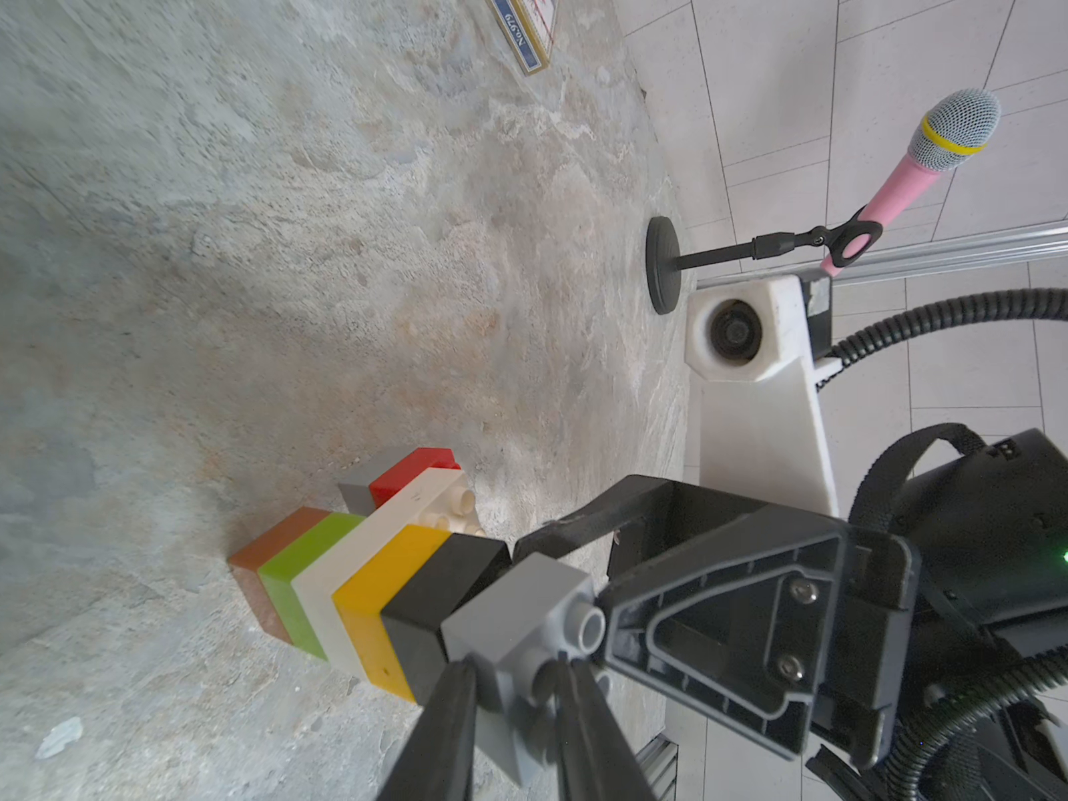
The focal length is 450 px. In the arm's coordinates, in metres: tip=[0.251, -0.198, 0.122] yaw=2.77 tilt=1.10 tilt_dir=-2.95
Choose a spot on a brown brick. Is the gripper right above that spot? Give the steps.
Brown brick: at (274, 549)
Spot straight below the gripper: (386, 632)
Error right in the picture ≈ 0.000 m
Error up in the picture ≈ 0.014 m
Picture right, in the arm's axes = (cos(yaw), sin(yaw)) = (cos(2.77), sin(2.77)) = (-0.932, 0.363)
Picture up, in the arm's axes = (-sin(yaw), cos(yaw)) = (-0.363, -0.932)
Move = error right * picture right + error up * picture up = 0.000 * (-0.932, 0.363) + 0.014 * (-0.363, -0.932) = (-0.005, -0.013) m
New position = tip + move = (0.251, -0.198) + (-0.005, -0.013) = (0.246, -0.211) m
Distance to move = sqrt((-0.005)^2 + (-0.013)^2) = 0.014 m
Lined up (within 0.02 m)? 0.014 < 0.02, so yes
